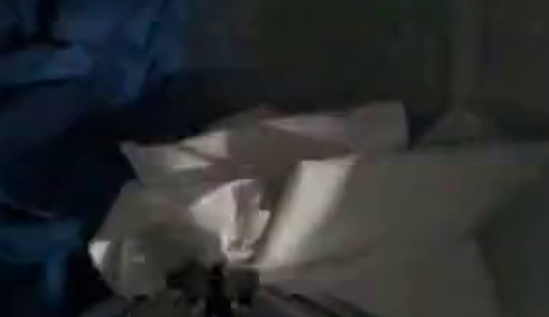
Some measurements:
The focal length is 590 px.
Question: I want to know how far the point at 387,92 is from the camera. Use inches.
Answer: 9.3

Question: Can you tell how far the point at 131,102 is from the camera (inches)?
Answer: 9.0

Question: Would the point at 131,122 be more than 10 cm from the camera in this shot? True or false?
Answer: true

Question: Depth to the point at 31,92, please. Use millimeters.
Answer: 216

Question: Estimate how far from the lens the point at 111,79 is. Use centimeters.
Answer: 22.3

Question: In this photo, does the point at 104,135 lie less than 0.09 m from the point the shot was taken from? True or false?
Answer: false

